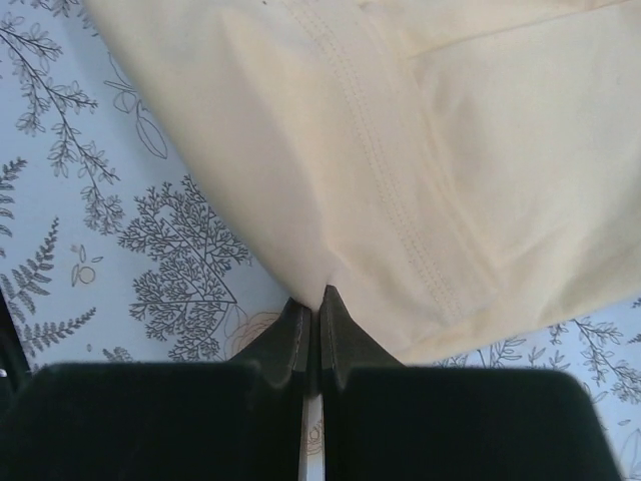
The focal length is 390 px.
<question>Guess how far the surface at x=217, y=355 is from the lens.</question>
<answer>0.181 m.</answer>
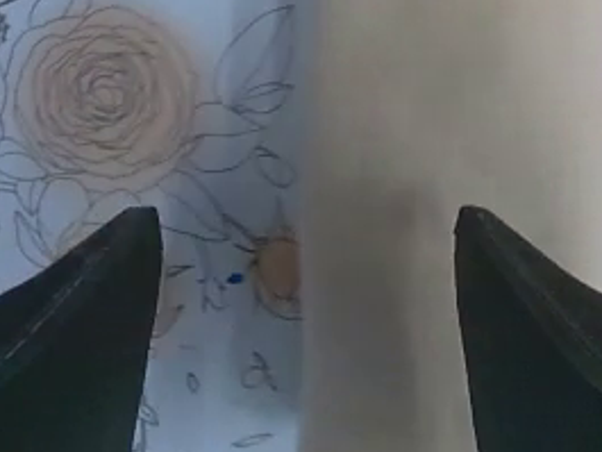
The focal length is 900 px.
<question>Guess how far the surface at x=39, y=146 is from the lens.</question>
<answer>0.192 m.</answer>
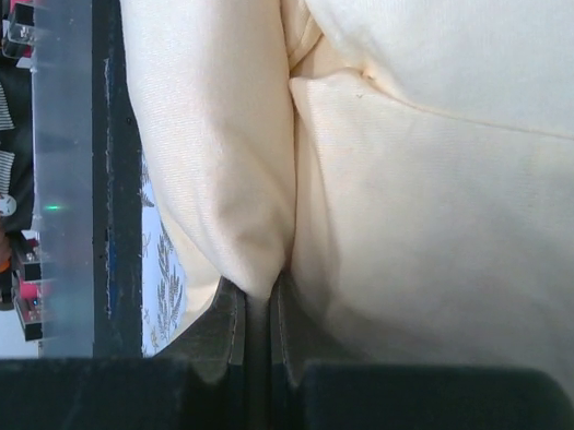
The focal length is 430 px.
<question>Guess how far the surface at x=541, y=3 is from the lens.</question>
<answer>0.081 m.</answer>
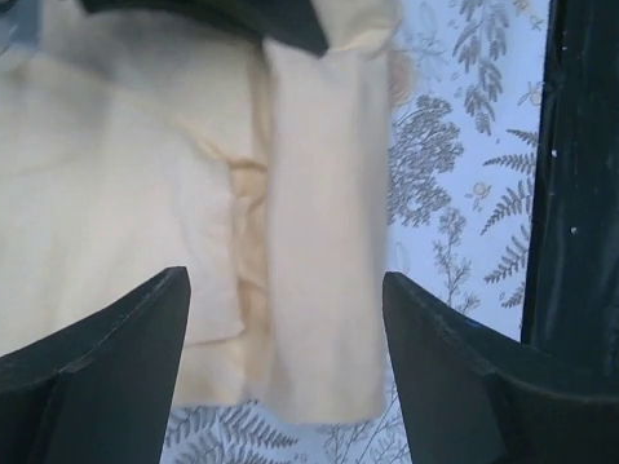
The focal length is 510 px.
<question>Guess how far the surface at x=111, y=188 is from the lens.</question>
<answer>0.261 m.</answer>
